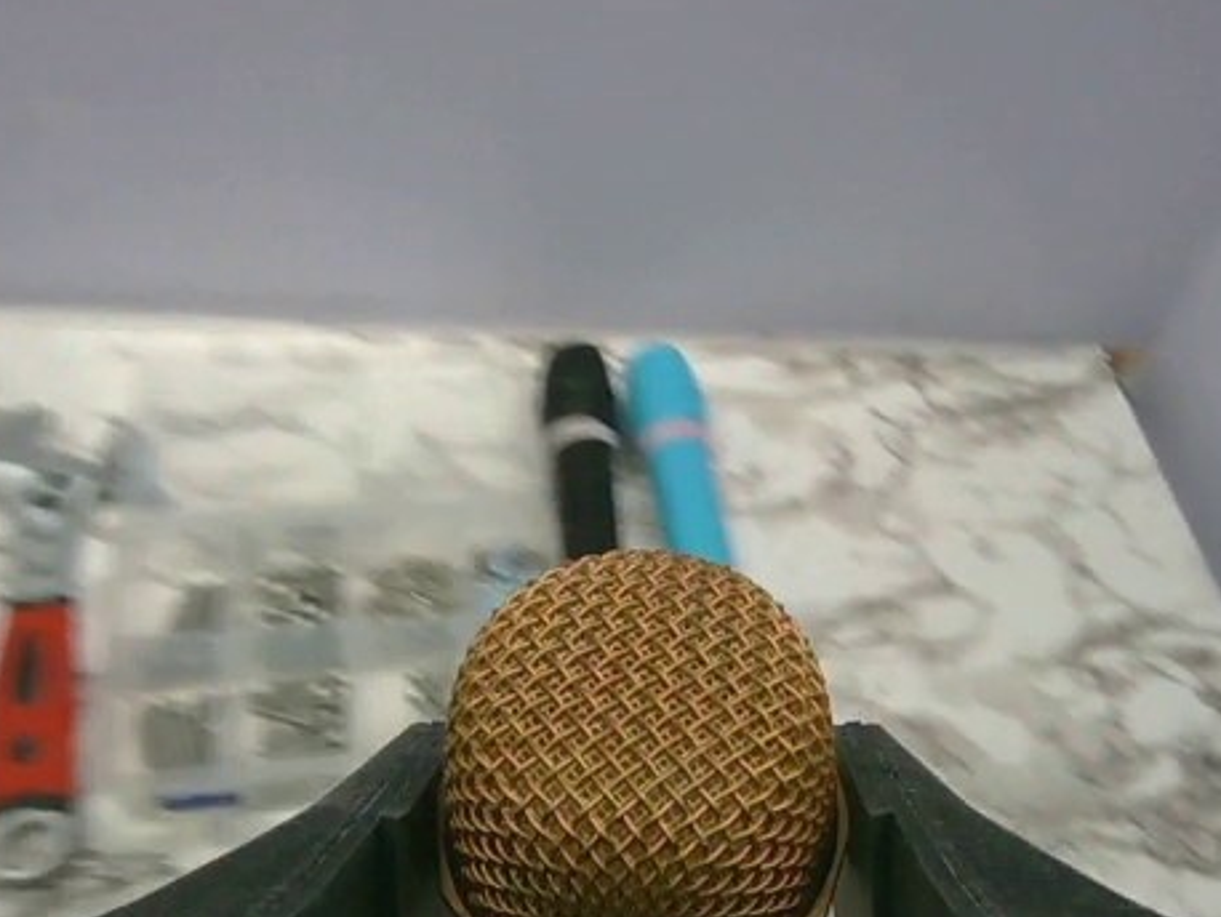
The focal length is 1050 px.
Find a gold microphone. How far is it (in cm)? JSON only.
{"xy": [643, 819], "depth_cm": 10.6}
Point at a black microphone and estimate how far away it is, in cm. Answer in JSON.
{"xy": [577, 414], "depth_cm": 55.8}
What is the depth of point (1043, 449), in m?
0.660
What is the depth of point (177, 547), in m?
0.513
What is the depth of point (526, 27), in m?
0.502
